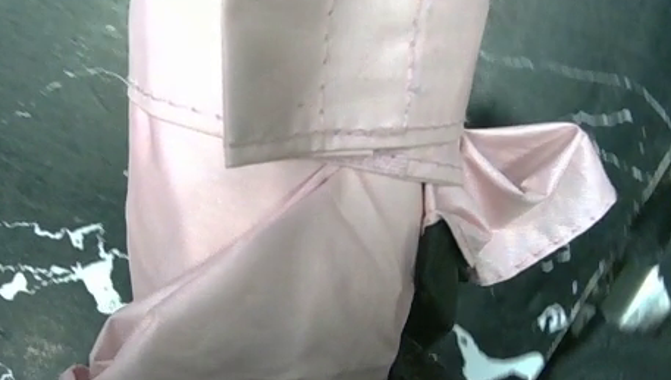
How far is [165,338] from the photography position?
0.258 feet

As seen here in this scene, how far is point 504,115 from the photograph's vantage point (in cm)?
14.4

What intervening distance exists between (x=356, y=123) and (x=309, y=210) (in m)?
0.012

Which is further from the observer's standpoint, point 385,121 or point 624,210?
point 624,210

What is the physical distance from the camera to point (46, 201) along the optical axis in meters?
0.139

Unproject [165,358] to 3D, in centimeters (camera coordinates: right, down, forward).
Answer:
(-2.2, 2.2, 7.9)

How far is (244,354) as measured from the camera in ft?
0.274

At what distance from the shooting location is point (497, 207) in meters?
0.116

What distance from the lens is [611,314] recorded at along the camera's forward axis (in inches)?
6.28

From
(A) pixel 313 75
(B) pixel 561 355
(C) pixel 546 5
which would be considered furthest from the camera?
(B) pixel 561 355

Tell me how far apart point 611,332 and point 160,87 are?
12.9 centimetres

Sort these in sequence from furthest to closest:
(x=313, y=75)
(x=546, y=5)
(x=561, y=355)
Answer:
1. (x=561, y=355)
2. (x=546, y=5)
3. (x=313, y=75)

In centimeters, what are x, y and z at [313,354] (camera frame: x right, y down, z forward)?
(-0.3, 2.3, 8.8)

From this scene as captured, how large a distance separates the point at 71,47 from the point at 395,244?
8.6cm

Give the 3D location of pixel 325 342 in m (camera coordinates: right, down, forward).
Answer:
(-0.002, 0.022, 0.088)

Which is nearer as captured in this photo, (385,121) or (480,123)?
(385,121)

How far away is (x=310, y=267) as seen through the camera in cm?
8.5

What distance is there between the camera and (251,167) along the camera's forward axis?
0.271 feet

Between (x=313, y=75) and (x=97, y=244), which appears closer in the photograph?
(x=313, y=75)

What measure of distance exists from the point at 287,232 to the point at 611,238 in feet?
0.331

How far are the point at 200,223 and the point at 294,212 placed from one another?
14 millimetres

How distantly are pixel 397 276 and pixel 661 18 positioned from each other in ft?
0.302

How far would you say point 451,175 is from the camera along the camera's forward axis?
0.093m
